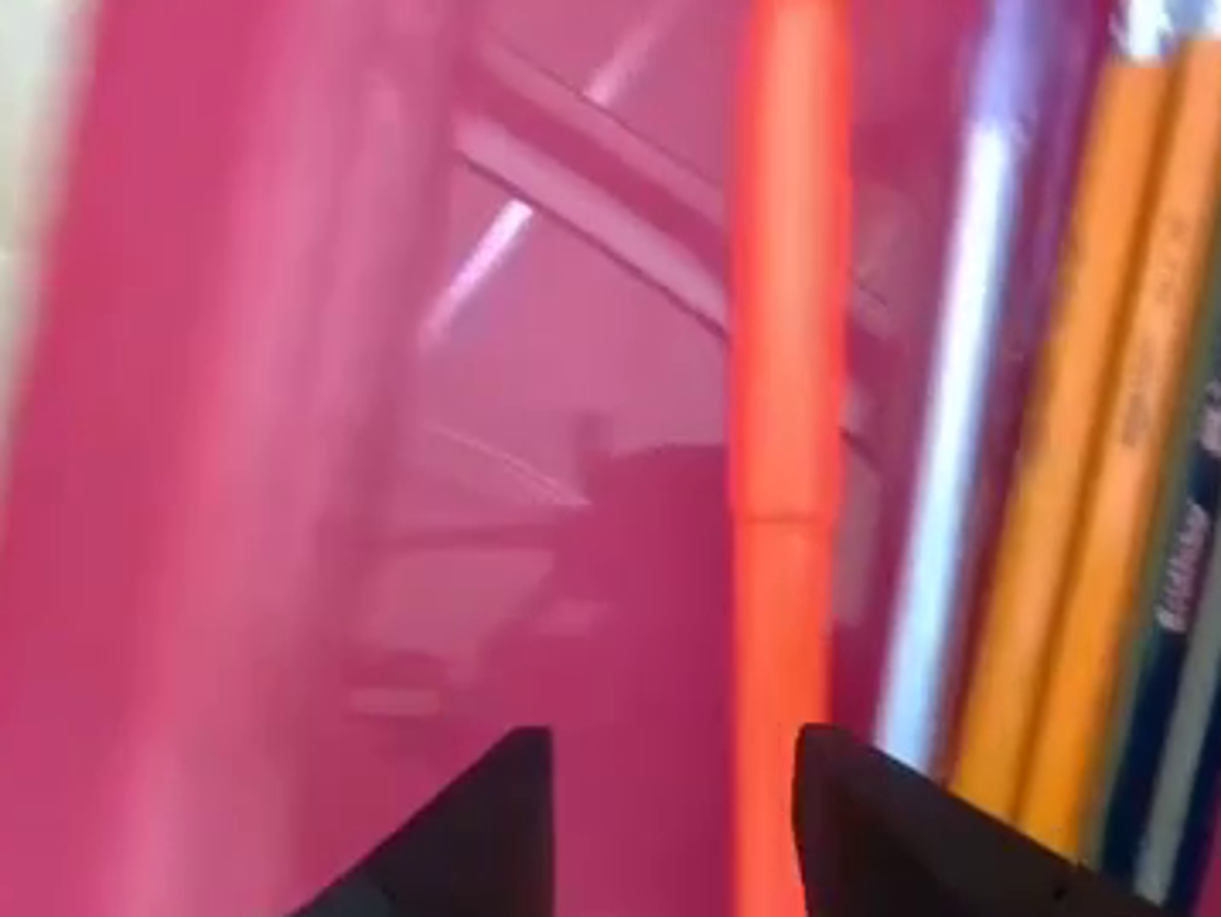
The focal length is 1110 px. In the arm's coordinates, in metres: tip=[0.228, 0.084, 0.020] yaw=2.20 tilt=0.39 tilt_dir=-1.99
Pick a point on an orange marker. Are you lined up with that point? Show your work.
Orange marker: pixel (789, 151)
Spot straight below the gripper: (699, 716)
Offset right in the image: about 0.011 m
Offset up in the image: about 0.063 m
Image right, in the arm's axes = (cos(yaw), sin(yaw)) = (cos(2.20), sin(2.20)) = (-0.589, 0.808)
Image up, in the arm's axes = (-sin(yaw), cos(yaw)) = (-0.808, -0.589)
Move = offset right * image right + offset up * image up = 0.011 * (-0.589, 0.808) + 0.063 * (-0.808, -0.589) = (-0.057, -0.028) m
New position = tip + move = (0.228, 0.084) + (-0.057, -0.028) = (0.171, 0.056) m
Length of the move = sqrt((-0.057)^2 + (-0.028)^2) = 0.064 m
Lined up (within 0.02 m)? 0.064 >= 0.02, so no
